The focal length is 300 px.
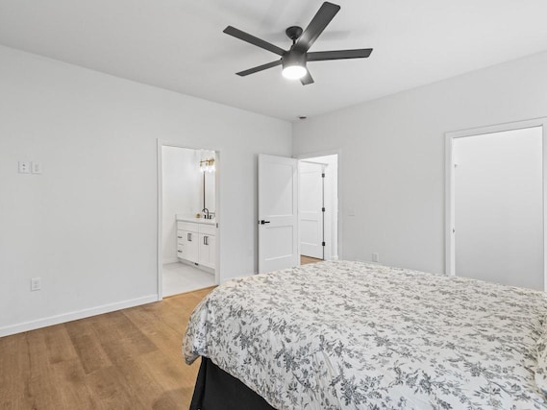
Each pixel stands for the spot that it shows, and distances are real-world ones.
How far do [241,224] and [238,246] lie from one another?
1.09ft

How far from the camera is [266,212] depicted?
4722 millimetres

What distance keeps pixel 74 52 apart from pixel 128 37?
67 cm

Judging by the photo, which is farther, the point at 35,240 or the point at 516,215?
the point at 516,215

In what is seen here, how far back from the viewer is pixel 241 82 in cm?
352

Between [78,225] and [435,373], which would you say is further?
[78,225]

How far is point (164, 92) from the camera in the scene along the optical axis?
3738 mm

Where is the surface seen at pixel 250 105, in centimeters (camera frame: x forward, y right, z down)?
(435, -34, -144)

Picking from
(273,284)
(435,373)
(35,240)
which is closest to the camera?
(435,373)

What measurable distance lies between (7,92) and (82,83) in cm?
64

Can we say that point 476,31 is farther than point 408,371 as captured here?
Yes

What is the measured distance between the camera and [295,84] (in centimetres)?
359

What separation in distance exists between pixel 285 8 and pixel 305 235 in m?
4.78

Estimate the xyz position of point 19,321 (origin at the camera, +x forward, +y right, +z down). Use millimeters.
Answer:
(2781, -2357, 1080)

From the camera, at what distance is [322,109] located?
4548 mm

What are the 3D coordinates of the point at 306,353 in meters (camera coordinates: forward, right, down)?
(1.15, 0.12, 0.57)

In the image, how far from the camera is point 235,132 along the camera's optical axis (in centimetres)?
449

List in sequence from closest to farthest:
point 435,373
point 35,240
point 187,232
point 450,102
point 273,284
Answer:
point 435,373
point 273,284
point 35,240
point 450,102
point 187,232

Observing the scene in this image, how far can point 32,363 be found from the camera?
7.44 ft

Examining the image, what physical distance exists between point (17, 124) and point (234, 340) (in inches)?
114

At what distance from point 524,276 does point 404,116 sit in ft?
8.21

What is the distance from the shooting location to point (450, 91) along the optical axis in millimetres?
3409

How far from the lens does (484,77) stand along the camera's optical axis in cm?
316
